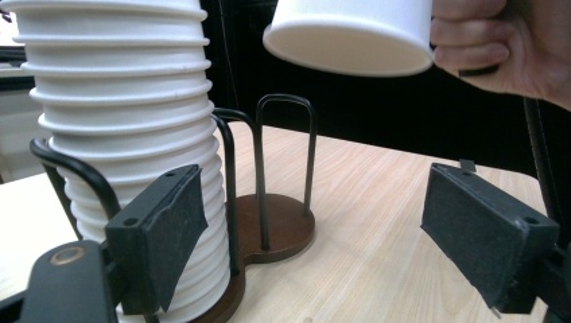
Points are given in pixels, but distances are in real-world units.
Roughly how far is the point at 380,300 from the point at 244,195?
182 mm

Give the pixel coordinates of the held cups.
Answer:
(350, 34)

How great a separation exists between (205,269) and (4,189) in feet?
1.232

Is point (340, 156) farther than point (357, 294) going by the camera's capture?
Yes

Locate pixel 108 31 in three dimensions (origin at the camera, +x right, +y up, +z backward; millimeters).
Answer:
(-73, 54, -119)

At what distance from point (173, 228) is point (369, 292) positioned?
19.2 cm

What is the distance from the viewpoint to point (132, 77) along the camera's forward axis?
0.419 feet

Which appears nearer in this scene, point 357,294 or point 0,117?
point 357,294

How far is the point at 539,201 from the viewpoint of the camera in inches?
14.16

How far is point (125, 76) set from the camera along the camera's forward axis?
0.124 meters

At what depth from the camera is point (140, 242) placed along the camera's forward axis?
0.063 metres

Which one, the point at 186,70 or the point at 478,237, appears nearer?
the point at 478,237

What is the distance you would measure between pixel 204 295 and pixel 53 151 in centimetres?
11.9

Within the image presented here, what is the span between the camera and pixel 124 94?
5.03 inches

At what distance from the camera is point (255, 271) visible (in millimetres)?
243

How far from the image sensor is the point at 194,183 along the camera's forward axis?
0.094 metres

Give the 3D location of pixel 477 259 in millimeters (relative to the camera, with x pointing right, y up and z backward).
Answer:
(50, -26, -76)

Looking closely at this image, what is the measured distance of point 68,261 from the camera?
59mm
